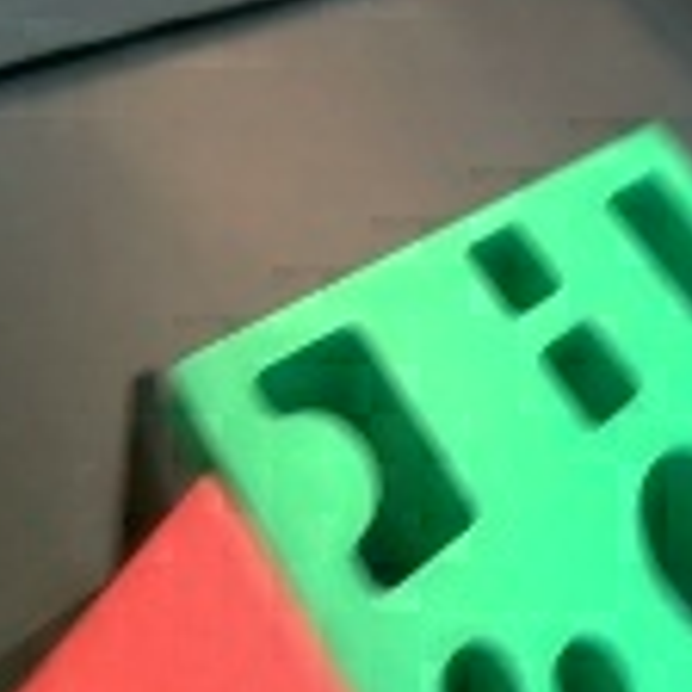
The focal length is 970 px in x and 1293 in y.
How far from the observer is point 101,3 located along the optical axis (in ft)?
1.331

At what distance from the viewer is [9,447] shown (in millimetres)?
313

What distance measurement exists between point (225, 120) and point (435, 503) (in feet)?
0.580

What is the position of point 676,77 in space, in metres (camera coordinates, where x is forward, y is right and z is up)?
(0.517, 0.186, 0.113)

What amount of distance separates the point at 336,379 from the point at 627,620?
0.343ft

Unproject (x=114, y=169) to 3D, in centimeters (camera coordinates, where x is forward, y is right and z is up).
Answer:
(38.0, -8.7, 5.1)

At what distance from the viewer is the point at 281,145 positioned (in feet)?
1.347

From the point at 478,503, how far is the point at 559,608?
31 millimetres

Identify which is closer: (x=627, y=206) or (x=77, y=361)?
(x=77, y=361)

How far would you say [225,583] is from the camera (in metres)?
0.212

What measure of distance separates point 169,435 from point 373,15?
0.273 meters

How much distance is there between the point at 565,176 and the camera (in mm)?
364

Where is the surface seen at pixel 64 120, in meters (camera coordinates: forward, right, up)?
(0.388, -0.107, 0.066)

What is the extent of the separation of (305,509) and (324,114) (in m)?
0.196

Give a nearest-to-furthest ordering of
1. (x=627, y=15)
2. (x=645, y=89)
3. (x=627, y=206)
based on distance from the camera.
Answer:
(x=627, y=206), (x=645, y=89), (x=627, y=15)

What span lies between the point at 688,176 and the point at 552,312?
10.4cm

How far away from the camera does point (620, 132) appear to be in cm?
47.6

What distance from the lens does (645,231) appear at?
0.390 m

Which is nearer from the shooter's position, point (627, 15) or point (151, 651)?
point (151, 651)

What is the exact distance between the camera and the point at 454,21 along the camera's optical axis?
491 mm

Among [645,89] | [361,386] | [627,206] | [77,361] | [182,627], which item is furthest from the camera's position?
[645,89]

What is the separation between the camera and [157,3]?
419 mm

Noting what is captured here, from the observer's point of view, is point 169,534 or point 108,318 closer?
point 169,534
